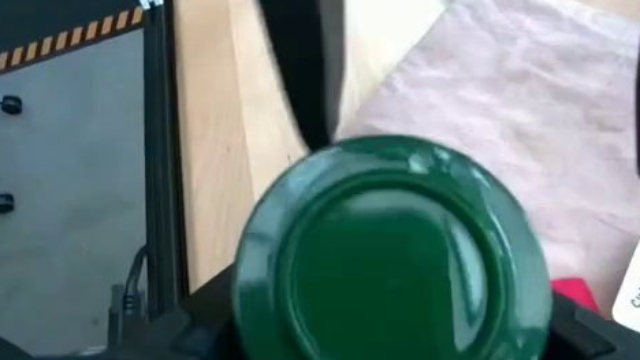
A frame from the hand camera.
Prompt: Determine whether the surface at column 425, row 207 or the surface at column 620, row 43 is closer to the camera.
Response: surface at column 425, row 207

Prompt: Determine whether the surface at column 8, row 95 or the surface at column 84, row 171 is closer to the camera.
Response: surface at column 84, row 171

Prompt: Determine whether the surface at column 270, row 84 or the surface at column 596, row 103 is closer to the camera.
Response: surface at column 596, row 103

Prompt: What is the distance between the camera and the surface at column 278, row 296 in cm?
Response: 6.2

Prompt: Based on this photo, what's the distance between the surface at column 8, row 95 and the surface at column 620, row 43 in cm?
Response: 180.1

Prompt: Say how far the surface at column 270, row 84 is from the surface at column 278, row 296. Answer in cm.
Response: 27.5

